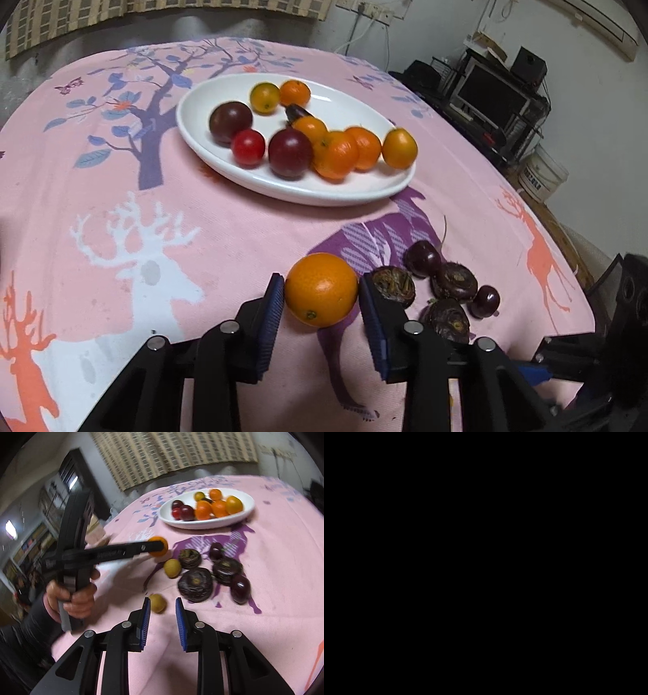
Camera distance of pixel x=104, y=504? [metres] 1.411 metres
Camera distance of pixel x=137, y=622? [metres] 0.082 metres
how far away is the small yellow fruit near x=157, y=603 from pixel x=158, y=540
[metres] 0.097 metres
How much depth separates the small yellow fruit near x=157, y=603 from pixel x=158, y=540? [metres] 0.043 metres
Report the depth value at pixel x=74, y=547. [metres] 0.122 metres
